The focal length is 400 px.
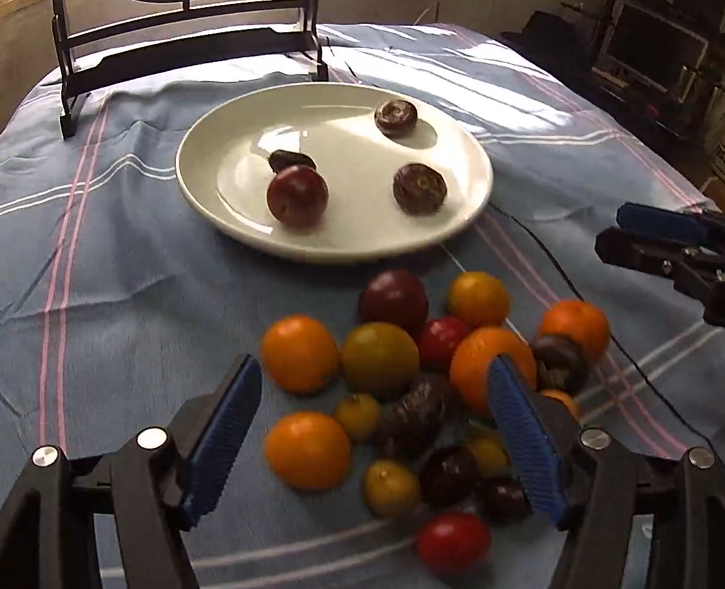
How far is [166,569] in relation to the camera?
4.5cm

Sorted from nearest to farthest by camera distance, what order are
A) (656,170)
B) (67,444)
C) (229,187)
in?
(67,444), (229,187), (656,170)

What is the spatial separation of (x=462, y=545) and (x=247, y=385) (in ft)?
0.361

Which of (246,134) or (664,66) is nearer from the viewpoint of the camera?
(246,134)

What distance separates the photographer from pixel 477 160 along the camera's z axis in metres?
0.312

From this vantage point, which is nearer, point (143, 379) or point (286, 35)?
point (143, 379)

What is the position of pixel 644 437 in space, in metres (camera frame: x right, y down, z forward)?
(0.170, 0.092, 0.187)

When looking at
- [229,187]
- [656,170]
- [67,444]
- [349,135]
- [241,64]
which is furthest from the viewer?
[241,64]

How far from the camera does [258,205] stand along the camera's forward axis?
0.282m

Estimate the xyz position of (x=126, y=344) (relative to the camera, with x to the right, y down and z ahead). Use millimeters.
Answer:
(-140, 32, 204)

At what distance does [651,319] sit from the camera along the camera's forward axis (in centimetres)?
24.8

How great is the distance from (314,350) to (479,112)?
0.415 meters

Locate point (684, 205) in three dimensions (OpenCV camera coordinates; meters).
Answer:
(0.410, -0.103, 0.372)

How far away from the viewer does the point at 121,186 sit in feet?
0.884

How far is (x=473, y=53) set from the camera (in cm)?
64.3

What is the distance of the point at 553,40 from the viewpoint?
105.9 centimetres

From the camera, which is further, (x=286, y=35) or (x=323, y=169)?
(x=286, y=35)

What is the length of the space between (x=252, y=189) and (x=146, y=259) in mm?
102

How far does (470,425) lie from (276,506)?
9.8 cm

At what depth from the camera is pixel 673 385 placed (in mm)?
208

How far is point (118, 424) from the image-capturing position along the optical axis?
0.572ft

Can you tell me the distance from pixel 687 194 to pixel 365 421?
0.518 m
